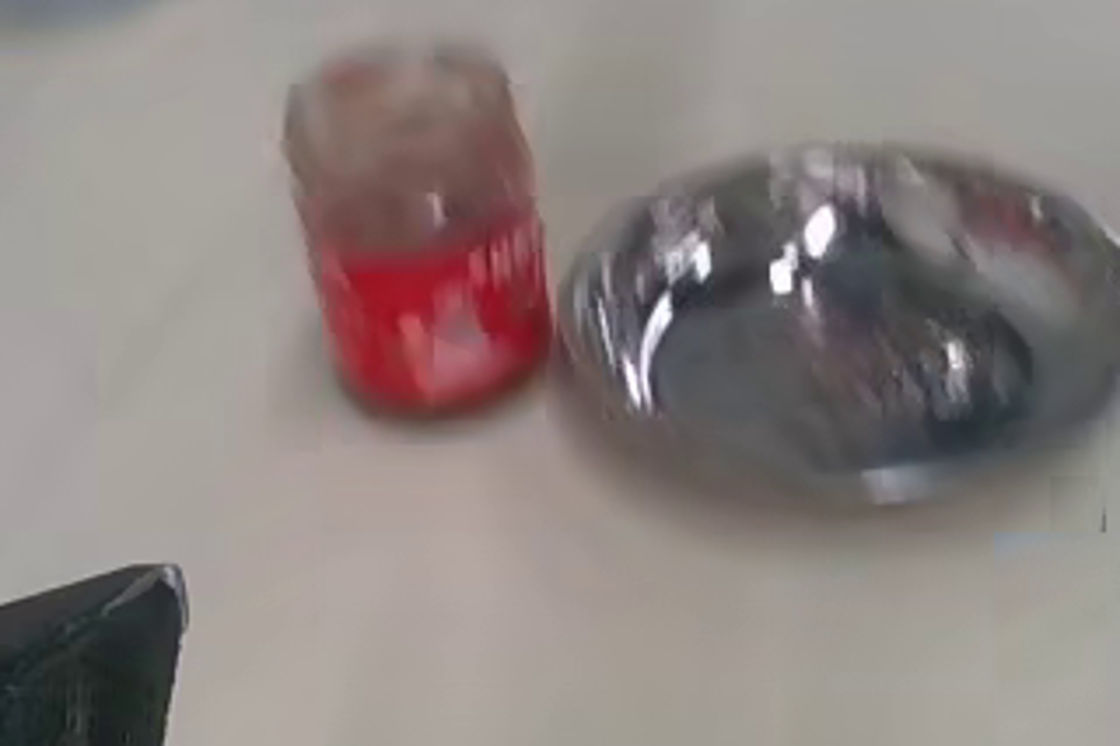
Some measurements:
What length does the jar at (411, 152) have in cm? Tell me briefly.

9.1 centimetres end to end.

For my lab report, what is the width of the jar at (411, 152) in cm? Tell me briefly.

Best guess: 5.7 centimetres.

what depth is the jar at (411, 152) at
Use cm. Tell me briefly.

It's roughly 33.1 centimetres from the lens.

